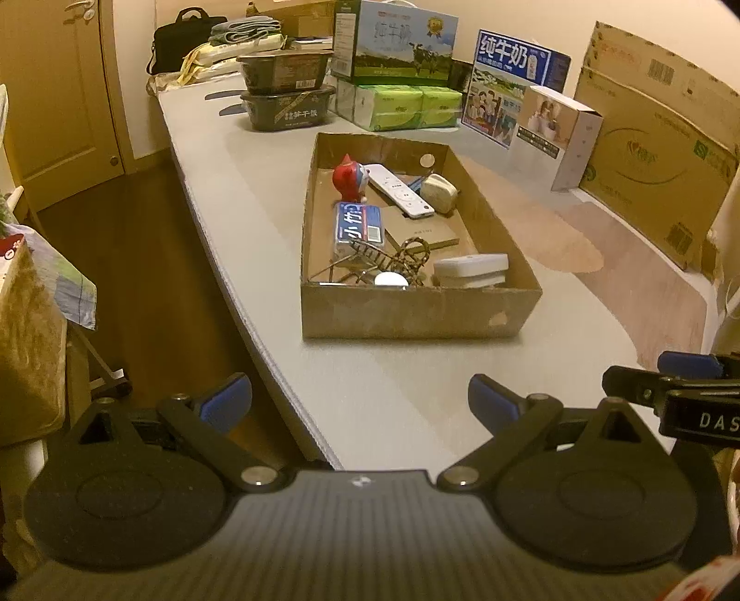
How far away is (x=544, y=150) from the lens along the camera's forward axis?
57.2cm

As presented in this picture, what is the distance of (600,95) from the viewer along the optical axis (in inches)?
19.88

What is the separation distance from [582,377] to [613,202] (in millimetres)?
516

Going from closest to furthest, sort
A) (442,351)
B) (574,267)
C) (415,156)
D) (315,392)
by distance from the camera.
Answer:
(315,392)
(442,351)
(574,267)
(415,156)

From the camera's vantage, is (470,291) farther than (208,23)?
No

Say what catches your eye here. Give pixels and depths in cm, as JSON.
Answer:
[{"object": "pale grey table", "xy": [259, 194], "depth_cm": 46.9}, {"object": "cream plug adapter", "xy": [439, 192], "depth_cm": 44.5}, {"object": "red-and-blue cartoon figurine", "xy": [350, 178], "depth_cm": 40.3}, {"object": "white slim remote control", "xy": [401, 190], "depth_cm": 46.5}, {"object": "shallow brown cardboard box", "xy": [416, 315], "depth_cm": 28.5}]

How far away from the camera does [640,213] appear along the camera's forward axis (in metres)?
0.530

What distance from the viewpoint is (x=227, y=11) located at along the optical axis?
110.2 cm

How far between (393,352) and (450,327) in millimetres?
55

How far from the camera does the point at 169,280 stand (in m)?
0.986

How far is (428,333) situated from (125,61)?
178.5cm

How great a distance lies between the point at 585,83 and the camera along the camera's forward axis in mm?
525

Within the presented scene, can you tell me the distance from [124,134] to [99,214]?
1.492 ft

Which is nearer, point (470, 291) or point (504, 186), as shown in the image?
point (470, 291)

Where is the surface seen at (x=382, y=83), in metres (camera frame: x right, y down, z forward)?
(0.049, -0.471, 0.674)

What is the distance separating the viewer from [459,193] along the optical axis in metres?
0.472

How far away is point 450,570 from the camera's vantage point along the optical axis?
1.46 inches

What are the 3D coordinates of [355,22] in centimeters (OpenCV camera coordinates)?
(-1.1, -55.7, 55.1)
